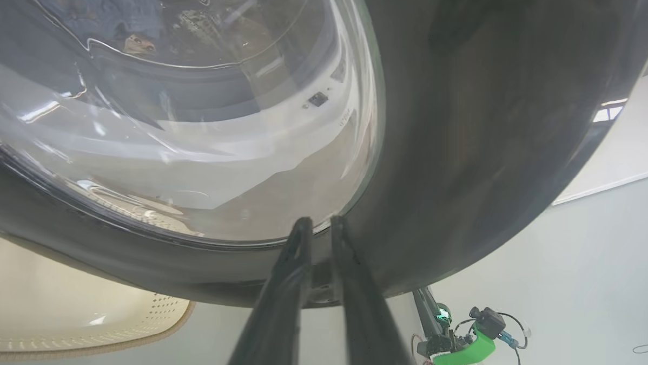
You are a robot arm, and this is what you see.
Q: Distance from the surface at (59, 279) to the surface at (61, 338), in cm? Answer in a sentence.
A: My estimate is 9.5 cm.
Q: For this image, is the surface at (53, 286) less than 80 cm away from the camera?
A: Yep
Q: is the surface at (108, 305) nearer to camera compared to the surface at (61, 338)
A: Nope
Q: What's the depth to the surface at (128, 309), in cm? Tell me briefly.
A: Maybe 48.8 cm.
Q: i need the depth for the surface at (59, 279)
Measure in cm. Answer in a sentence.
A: Its depth is about 43.8 cm.
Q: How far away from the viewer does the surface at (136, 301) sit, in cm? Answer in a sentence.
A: The surface at (136, 301) sits about 50.1 cm away.
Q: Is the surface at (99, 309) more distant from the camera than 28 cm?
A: Yep
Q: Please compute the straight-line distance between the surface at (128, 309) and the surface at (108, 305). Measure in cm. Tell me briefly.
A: Straight line: 3.3 cm.
